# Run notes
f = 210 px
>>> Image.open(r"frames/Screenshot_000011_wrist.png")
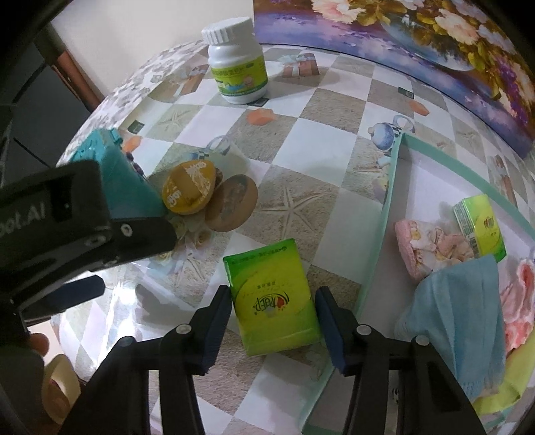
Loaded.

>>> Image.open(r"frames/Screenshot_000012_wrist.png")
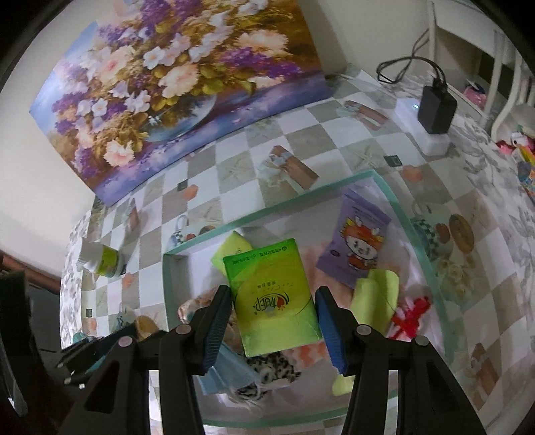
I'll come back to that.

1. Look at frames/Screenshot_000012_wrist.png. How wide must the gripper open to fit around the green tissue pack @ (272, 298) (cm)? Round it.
4 cm.
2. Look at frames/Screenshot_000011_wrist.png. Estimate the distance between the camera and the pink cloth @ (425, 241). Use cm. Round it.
11 cm.
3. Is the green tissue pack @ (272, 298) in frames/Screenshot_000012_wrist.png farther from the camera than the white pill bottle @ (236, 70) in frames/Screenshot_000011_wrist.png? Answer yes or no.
No.
